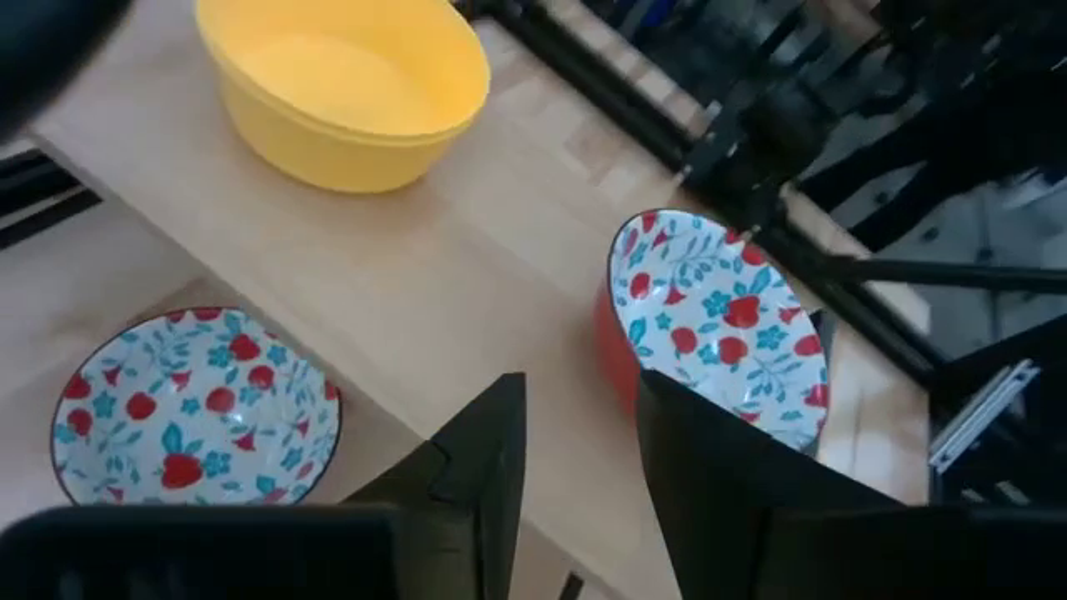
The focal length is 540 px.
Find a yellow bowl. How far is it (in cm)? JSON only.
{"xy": [354, 75], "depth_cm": 26.0}
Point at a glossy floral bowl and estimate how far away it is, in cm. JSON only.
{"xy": [197, 419], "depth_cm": 29.8}
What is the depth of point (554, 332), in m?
0.258
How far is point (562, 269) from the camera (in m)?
0.282
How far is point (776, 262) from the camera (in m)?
0.663
